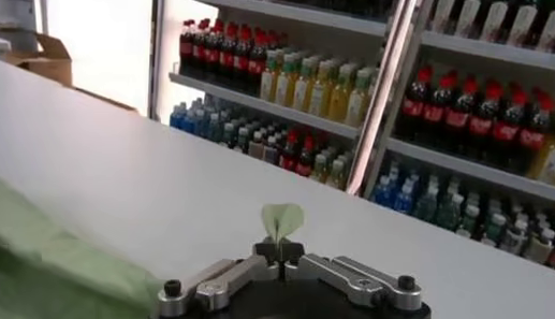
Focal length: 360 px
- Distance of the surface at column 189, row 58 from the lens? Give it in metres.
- 1.554 m
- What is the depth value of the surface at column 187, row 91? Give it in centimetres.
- 233.6 cm
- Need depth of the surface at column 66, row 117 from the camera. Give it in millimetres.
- 702 mm
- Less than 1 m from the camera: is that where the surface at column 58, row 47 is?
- no
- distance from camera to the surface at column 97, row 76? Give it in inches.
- 108.0 in
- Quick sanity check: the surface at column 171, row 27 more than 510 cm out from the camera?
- no
